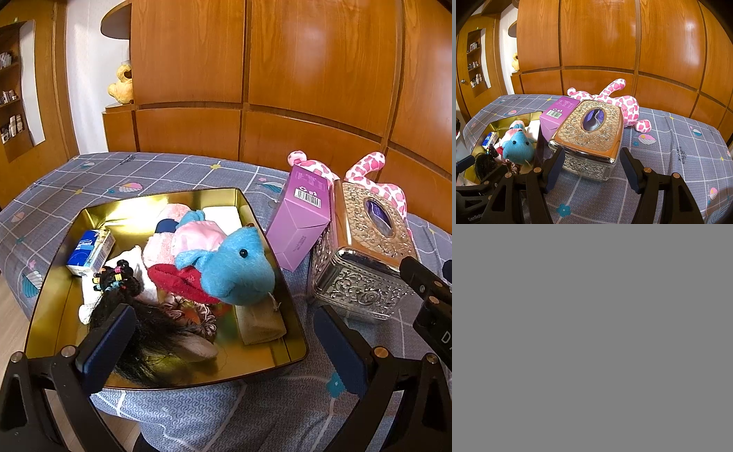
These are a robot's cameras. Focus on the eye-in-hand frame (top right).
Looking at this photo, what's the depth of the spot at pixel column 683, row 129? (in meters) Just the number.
0.334
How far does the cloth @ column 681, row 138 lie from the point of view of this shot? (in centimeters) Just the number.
29.6
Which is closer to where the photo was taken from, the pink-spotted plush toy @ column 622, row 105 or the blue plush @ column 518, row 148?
blue plush
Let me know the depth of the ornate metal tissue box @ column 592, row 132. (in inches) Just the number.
7.0
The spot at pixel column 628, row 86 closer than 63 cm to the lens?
yes
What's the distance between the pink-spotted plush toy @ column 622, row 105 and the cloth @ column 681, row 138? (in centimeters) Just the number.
28.3
